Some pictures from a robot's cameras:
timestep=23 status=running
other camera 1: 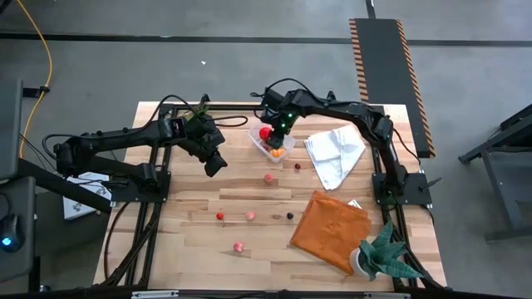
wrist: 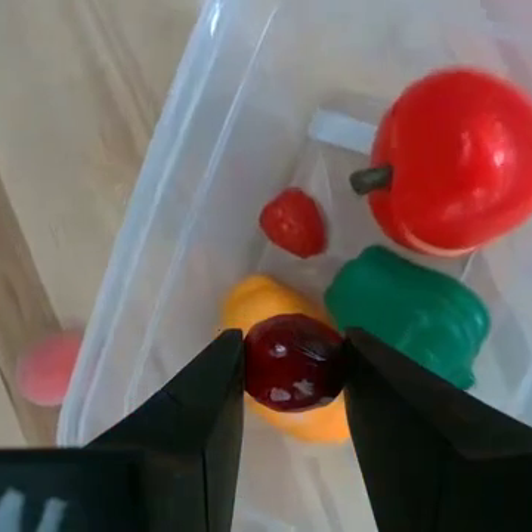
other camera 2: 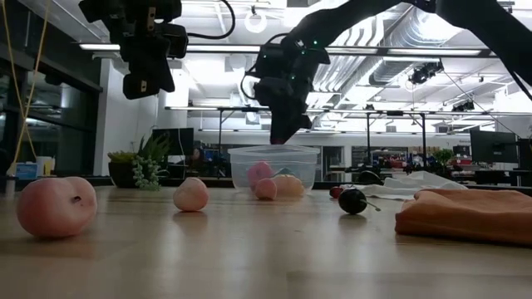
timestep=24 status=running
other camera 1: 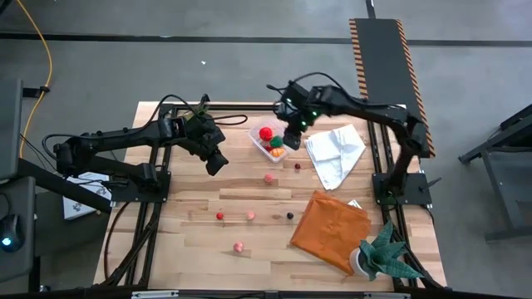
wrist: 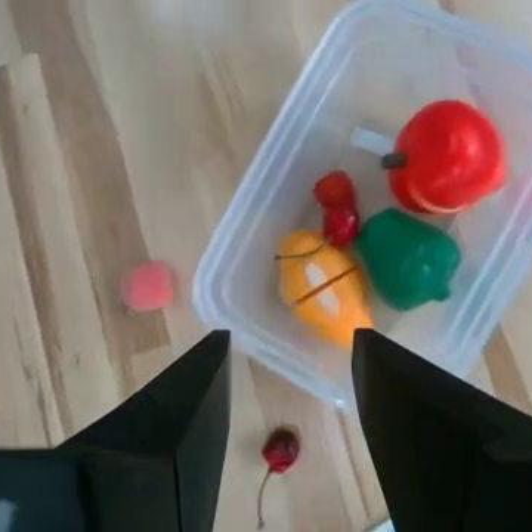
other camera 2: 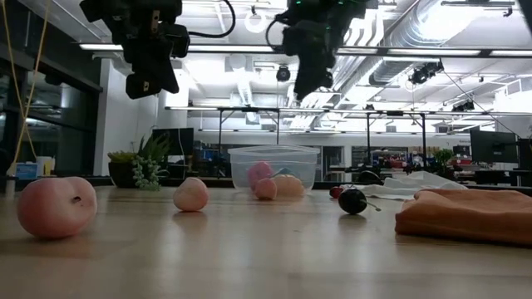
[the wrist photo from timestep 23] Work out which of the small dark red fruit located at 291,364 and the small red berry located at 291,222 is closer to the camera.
the small dark red fruit

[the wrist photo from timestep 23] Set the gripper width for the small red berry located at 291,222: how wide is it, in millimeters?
approx. 29 millimeters

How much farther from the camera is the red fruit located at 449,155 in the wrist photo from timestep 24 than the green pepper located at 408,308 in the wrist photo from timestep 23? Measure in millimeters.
80 millimeters

